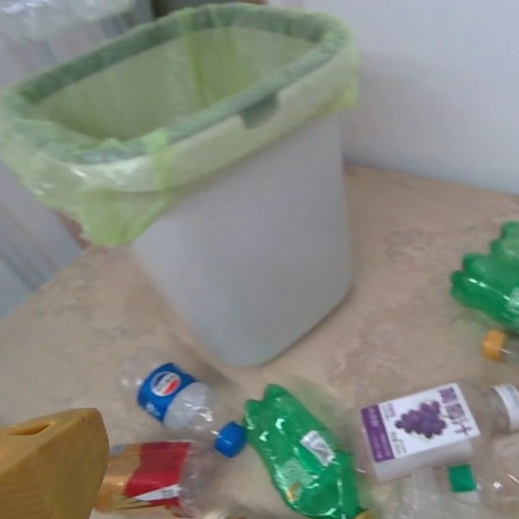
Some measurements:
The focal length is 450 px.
As viewed by the camera, the bin @ <259, 250> sits, relative to the gripper fingers, on the left.
To be horizontally centred in the photo, the purple-labelled bottle @ <429, 426> would need to move left.
The side of the image the crushed green bottle @ <299, 454> must move toward to reach the blue-labelled bottle @ <180, 398> is the left.
